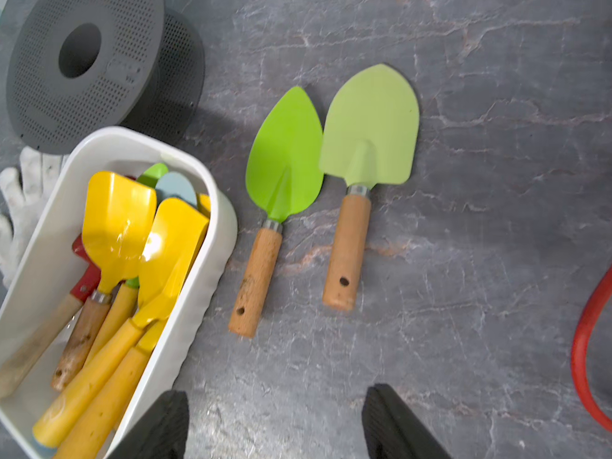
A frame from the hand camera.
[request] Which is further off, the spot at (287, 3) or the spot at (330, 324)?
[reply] The spot at (287, 3)
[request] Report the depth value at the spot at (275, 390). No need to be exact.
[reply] 0.25m
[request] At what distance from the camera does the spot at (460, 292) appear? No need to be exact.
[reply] 0.23m
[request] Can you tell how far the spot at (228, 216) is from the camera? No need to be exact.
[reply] 0.25m
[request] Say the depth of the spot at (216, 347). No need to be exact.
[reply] 0.27m
